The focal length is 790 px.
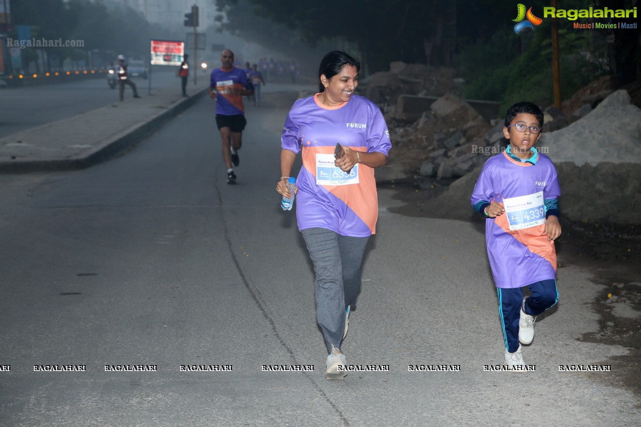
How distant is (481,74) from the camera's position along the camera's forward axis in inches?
1023

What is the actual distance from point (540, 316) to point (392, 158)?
9.79 meters

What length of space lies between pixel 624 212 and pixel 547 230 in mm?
4639

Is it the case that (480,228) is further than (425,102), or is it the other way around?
(425,102)

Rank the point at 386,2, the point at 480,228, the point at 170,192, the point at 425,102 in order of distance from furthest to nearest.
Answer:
1. the point at 386,2
2. the point at 425,102
3. the point at 170,192
4. the point at 480,228

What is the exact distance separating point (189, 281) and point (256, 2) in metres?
40.0

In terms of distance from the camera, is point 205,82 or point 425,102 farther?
point 205,82

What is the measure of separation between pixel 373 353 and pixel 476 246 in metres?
3.34

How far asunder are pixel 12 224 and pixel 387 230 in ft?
13.5

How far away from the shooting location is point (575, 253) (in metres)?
7.46

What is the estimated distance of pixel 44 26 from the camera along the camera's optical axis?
6962cm

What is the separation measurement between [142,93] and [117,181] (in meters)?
31.8

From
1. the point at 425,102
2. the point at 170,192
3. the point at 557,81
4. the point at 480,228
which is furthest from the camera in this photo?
the point at 425,102

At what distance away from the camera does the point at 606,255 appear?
733cm

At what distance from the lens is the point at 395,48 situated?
4238cm

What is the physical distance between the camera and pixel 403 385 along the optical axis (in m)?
4.29

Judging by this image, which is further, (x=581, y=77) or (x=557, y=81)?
(x=581, y=77)

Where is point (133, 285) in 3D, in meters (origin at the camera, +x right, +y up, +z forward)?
(-1.52, -0.58, 6.42)

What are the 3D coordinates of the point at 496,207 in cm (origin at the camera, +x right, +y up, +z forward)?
(96, 3, 429)

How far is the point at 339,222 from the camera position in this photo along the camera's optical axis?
4.57 metres

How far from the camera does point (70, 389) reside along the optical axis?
4188mm

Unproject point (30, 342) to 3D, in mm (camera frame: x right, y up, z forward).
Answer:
(-1832, -816, 4988)

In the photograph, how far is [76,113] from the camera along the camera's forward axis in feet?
88.2
